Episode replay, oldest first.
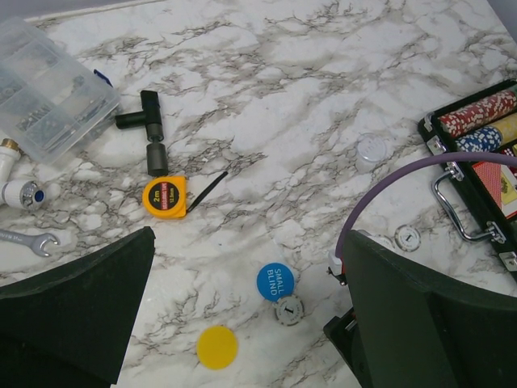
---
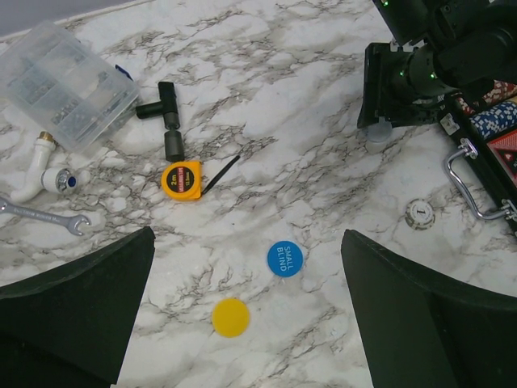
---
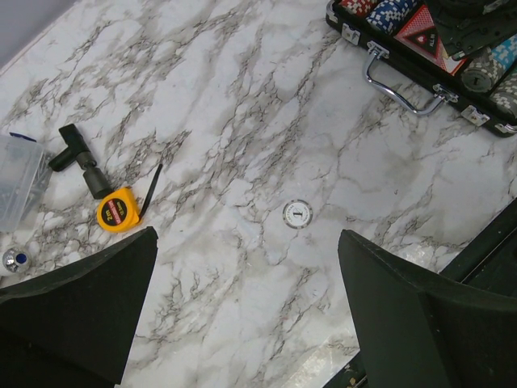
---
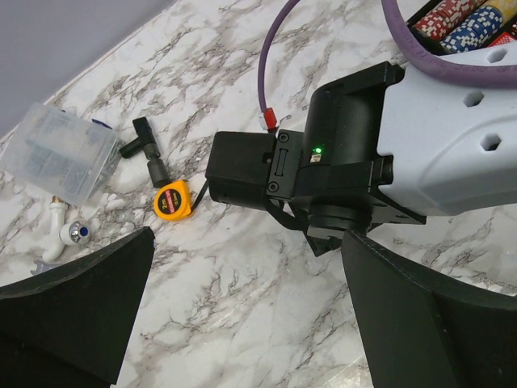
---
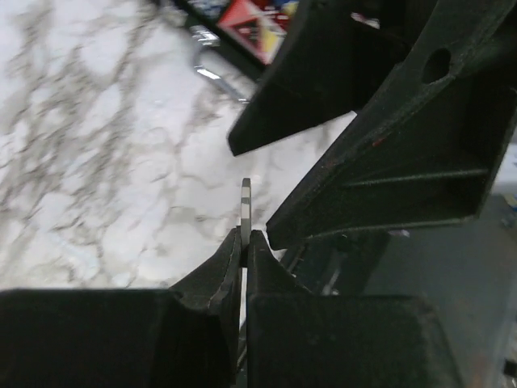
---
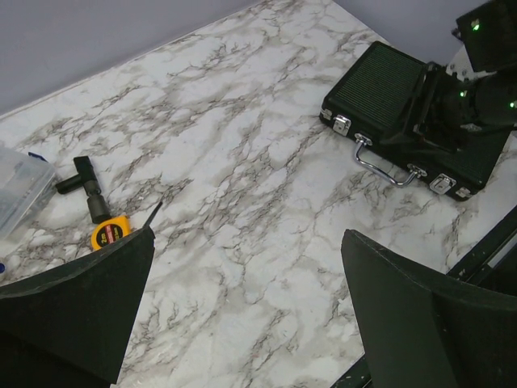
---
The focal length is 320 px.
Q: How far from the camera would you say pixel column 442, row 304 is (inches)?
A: 2.7 in
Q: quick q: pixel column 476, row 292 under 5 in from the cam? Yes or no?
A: yes
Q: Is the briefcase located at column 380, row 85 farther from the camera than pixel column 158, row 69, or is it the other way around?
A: pixel column 158, row 69
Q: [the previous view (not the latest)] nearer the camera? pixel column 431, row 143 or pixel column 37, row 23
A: pixel column 431, row 143
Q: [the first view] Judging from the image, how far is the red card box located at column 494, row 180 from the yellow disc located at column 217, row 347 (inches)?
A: 18.5 in
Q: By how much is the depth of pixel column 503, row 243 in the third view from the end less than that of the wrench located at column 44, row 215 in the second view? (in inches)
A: 2.9 in
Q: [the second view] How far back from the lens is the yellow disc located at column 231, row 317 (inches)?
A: 16.7 in
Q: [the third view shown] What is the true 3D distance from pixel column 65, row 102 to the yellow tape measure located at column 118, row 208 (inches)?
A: 8.6 in
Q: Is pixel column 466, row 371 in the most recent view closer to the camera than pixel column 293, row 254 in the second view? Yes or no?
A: yes
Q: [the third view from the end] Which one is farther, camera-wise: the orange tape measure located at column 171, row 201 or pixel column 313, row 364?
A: the orange tape measure located at column 171, row 201
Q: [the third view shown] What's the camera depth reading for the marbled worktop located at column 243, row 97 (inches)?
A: 18.5 in
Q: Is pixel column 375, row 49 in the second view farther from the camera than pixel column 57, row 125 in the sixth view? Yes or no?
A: no
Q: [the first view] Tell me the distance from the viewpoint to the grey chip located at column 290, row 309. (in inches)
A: 16.1 in
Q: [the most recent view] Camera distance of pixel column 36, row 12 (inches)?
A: 20.4 in
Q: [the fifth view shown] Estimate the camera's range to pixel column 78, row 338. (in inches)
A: 1.2 in
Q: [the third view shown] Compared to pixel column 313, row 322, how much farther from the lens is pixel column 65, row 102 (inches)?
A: 4.3 in
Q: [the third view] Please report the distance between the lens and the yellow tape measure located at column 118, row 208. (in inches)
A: 17.5 in
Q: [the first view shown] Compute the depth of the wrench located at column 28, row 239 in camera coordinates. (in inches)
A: 15.7 in
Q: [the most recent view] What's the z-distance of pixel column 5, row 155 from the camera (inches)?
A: 20.2 in
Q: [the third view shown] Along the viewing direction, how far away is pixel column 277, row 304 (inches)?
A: 16.3 in
